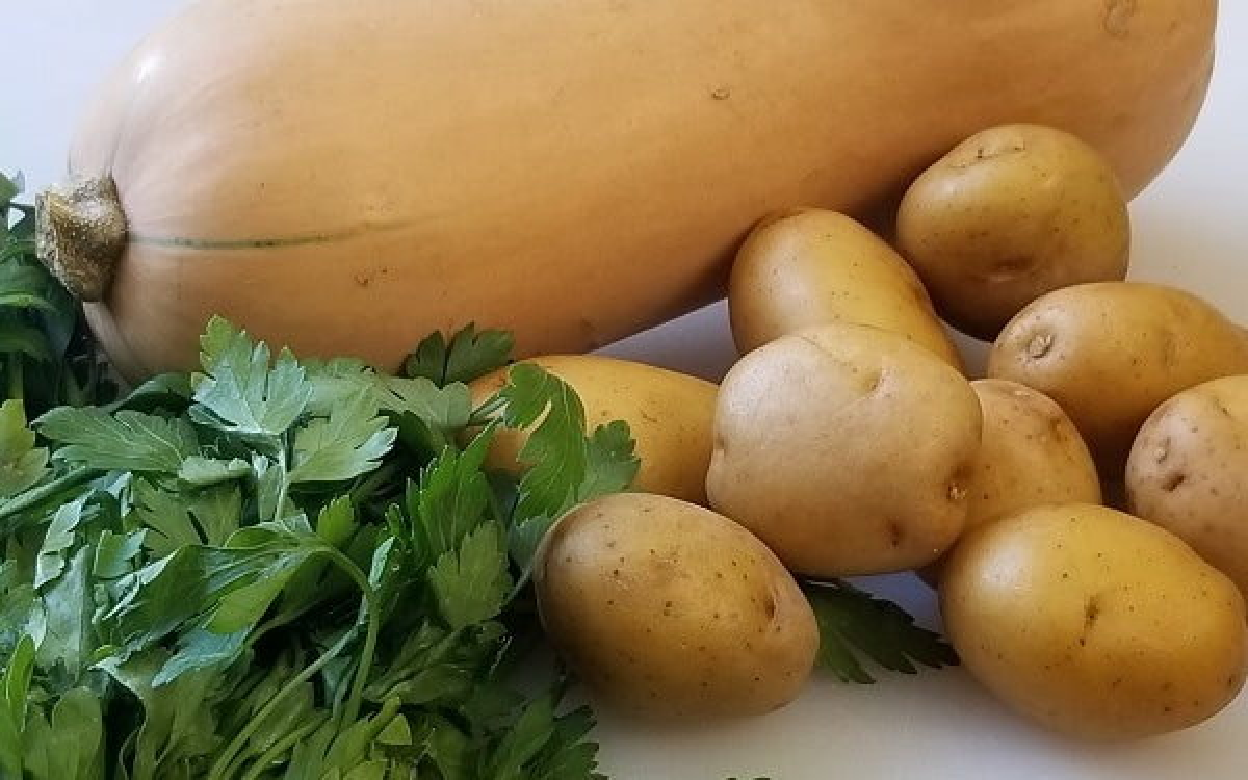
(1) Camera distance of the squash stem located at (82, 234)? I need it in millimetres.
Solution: Roughly 631mm.
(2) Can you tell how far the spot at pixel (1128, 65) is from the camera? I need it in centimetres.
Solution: Roughly 72cm.
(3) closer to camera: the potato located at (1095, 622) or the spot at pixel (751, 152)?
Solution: The potato located at (1095, 622).
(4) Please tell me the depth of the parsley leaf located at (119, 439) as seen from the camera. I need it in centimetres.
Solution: Roughly 57cm.
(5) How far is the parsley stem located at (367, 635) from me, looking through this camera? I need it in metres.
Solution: Roughly 0.54m.
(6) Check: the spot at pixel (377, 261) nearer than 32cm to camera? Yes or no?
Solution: No.
